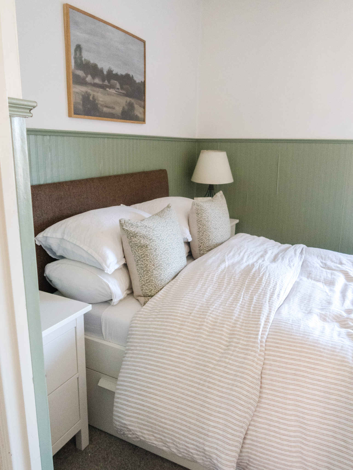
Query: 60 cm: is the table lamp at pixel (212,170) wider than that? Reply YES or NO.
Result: NO
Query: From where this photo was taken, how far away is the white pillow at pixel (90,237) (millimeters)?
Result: approx. 2104 mm
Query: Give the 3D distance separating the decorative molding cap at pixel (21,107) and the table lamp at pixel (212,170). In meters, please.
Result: approx. 2.268 m
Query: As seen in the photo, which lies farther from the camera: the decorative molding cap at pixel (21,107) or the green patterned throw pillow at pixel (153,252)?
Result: the green patterned throw pillow
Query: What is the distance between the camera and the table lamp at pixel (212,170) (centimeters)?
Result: approx. 346.1 cm
